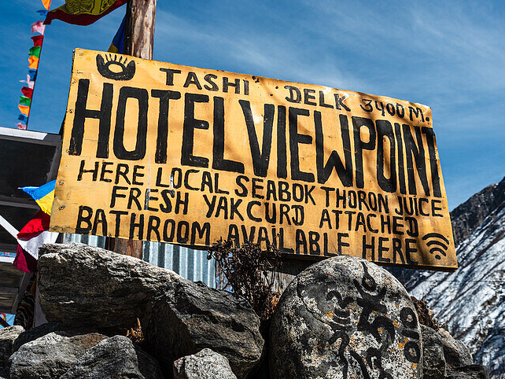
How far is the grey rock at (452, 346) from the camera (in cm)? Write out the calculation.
Edge pixels: (443, 328), (455, 368)
Physical span ~ 32.7 cm
Span in pixels = sqrt((455 - 443)**2 + (368 - 328)**2) = 42 px
Focal length ~ 570 px
Distance from the camera = focal length * physical span / span in pixels = 570 * 32.7 / 42 = 443.8 cm
